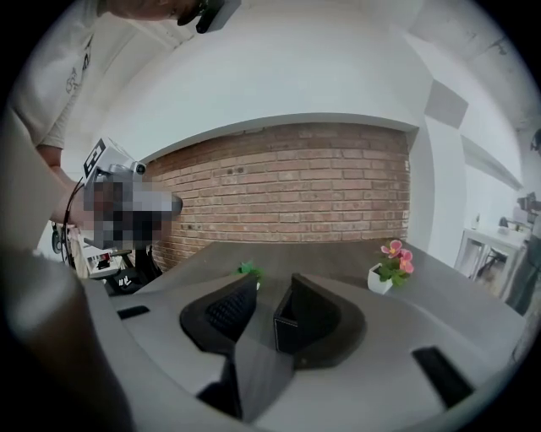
How far into the scene is the point at [360, 126], counting from the camera, in centimeters?
Answer:
Roughly 57.0 cm.
From the camera, how far is the point at [244, 167], in centimeters?
Answer:
Roughly 73.4 cm.
I need the actual distance from the point at [211, 181] to the point at [244, 167], not the on-screen one. [centimeters]
Answer:
Roughly 25.1 cm.
